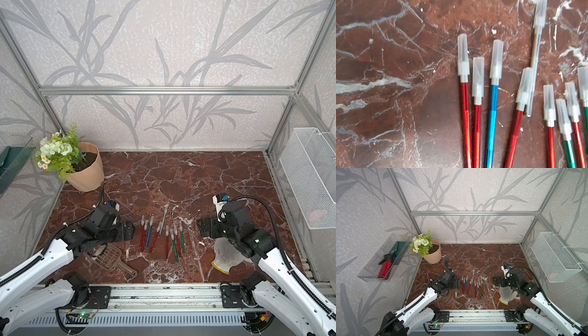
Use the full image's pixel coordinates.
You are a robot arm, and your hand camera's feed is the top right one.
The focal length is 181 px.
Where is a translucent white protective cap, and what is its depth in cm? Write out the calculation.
Location: (496, 58)
Opposite edges: (494, 84), (499, 40)
Size in the image = √((499 − 494)² + (84 − 40)²) = 44 px
Physical size ≈ 4.7 cm
Distance = focal length × physical size / size in the image = 181 × 4.7 / 44 = 19.3 cm
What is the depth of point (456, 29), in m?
0.200
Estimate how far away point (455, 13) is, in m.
0.201
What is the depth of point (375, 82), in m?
0.174
